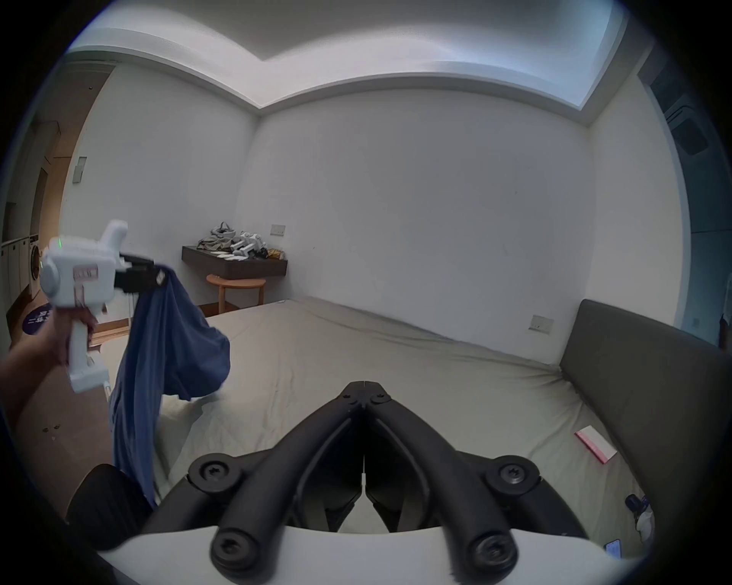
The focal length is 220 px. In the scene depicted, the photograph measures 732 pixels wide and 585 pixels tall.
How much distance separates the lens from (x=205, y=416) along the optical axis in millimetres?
396

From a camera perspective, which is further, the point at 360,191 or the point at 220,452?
the point at 360,191

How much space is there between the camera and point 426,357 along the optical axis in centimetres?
102.3

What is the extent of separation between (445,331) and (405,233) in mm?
709

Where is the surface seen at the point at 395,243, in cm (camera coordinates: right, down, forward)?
(19.9, -33.7, 143.5)

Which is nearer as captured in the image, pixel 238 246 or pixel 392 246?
pixel 392 246

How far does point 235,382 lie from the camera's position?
0.56 metres

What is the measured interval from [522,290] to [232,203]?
9.076 feet

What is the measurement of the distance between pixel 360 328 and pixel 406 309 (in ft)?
1.27

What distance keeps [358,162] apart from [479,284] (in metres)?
1.23

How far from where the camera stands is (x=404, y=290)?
4.754 feet

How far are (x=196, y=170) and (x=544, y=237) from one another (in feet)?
9.57

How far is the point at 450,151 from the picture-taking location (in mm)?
1204

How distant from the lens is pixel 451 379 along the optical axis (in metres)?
0.85

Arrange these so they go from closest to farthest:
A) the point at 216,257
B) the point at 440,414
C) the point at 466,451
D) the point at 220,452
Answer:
the point at 220,452, the point at 466,451, the point at 440,414, the point at 216,257

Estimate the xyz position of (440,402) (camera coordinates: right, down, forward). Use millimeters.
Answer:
(265, 391, 681)

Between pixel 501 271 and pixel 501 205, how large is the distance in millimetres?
425

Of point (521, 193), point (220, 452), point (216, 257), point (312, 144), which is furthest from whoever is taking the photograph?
point (312, 144)

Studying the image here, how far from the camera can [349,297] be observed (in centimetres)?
160.8

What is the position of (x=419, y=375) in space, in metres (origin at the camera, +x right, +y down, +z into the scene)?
(0.227, 0.349, 0.855)

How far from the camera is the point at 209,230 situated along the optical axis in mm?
1798

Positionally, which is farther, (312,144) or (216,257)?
(312,144)

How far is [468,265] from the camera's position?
1.27 metres
